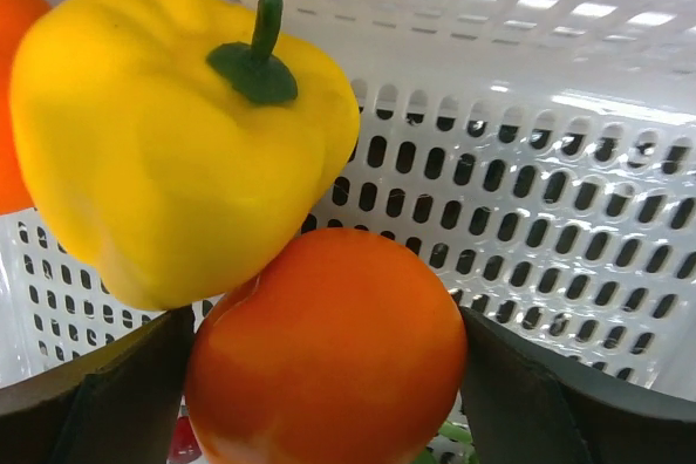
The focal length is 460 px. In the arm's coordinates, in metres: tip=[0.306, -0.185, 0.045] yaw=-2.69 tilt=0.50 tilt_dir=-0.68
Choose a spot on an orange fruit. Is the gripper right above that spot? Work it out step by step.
Orange fruit: pixel (327, 325)
Where the gripper would land: (320, 319)
Error right in the image ≈ 0.010 m
Error up in the image ≈ 0.018 m
Image right, in the arm's axes = (cos(yaw), sin(yaw)) = (cos(-2.69), sin(-2.69)) = (-0.900, -0.436)
Image up, in the arm's axes = (-sin(yaw), cos(yaw)) = (0.436, -0.900)
Move = error right · image right + error up · image up = 0.010 · (-0.900, -0.436) + 0.018 · (0.436, -0.900) = (-0.001, -0.021) m
Target = tip + move = (0.306, -0.185) + (-0.001, -0.021) = (0.305, -0.206) m
Distance to move = √((-0.001)² + (-0.021)²) = 0.021 m
Lined up (within 0.02 m)? 0.021 ≥ 0.02, so no
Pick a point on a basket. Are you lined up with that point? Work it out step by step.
Basket: pixel (555, 149)
Where the gripper would land: (320, 319)
Error right in the image ≈ 0.068 m
Error up in the image ≈ 0.051 m
Image right, in the arm's axes = (cos(yaw), sin(yaw)) = (cos(-2.69), sin(-2.69)) = (-0.900, -0.436)
Image up, in the arm's axes = (-sin(yaw), cos(yaw)) = (0.436, -0.900)
Move = error right · image right + error up · image up = 0.068 · (-0.900, -0.436) + 0.051 · (0.436, -0.900) = (-0.039, -0.076) m
Target = tip + move = (0.306, -0.185) + (-0.039, -0.076) = (0.267, -0.261) m
Distance to move = √((-0.039)² + (-0.076)²) = 0.085 m
Lined up (within 0.02 m)? 0.085 ≥ 0.02, so no
